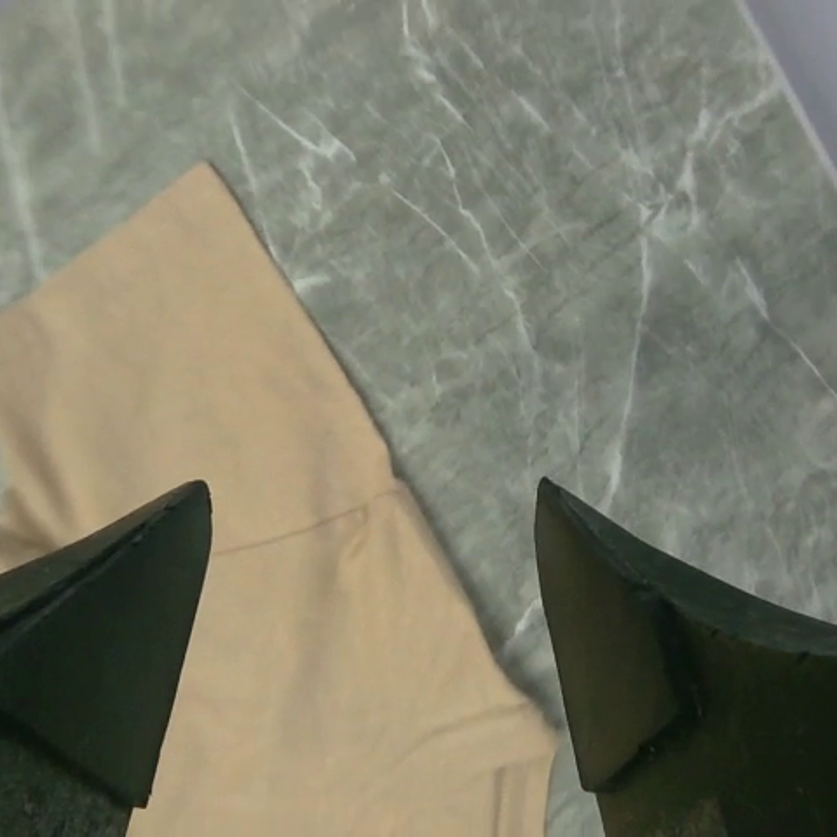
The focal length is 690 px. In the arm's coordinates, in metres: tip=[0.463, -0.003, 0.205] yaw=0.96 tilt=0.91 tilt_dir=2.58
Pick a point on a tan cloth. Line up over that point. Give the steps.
Tan cloth: at (347, 707)
Spot straight below the gripper: (412, 465)
Gap right in the image ≈ -0.031 m
Gap up in the image ≈ -0.117 m
Image right, in the arm's axes = (cos(yaw), sin(yaw)) = (cos(0.96), sin(0.96)) = (0.574, 0.819)
Image up, in the arm's axes = (-sin(yaw), cos(yaw)) = (-0.819, 0.574)
Move = gap right × image right + gap up × image up = -0.031 × (0.574, 0.819) + (-0.117) × (-0.819, 0.574) = (0.078, -0.093) m
Goal = tip + move = (0.463, -0.003) + (0.078, -0.093) = (0.541, -0.096) m
Distance to move = √(0.078² + (-0.093)²) = 0.121 m
Lined up already (within 0.02 m)? 0.121 ≥ 0.02, so no
